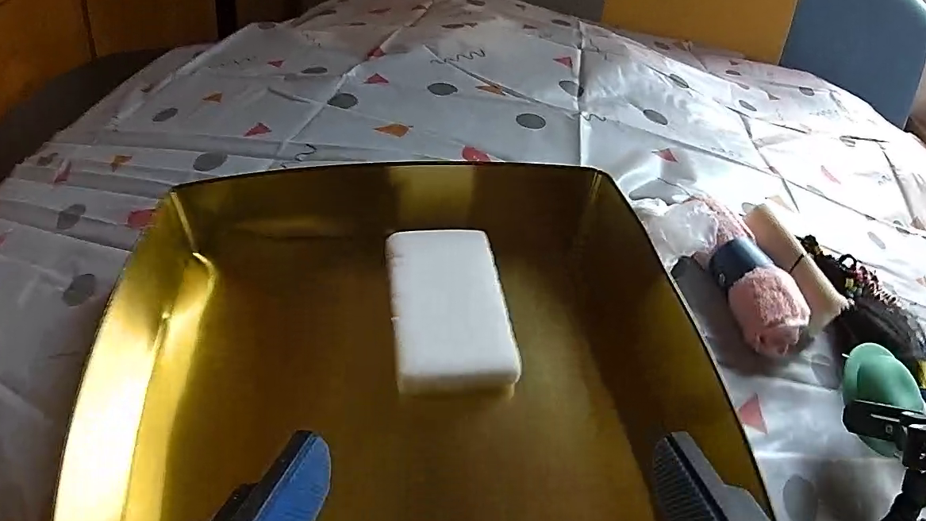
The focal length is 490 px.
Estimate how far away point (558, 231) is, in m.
0.31
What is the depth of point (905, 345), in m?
0.25
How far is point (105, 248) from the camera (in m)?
0.27
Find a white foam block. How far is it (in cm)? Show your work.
Location: (452, 324)
Endpoints: (391, 317), (508, 308)
Apparent size = sqrt((508 - 391)**2 + (317 - 308)**2) = 117 px
Real size ~ 5.8 cm
Distance = focal length * real size / apparent size = 490 * 5.8 / 117 = 24.3 cm
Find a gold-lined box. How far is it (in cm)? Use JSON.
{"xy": [128, 302], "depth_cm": 19.6}
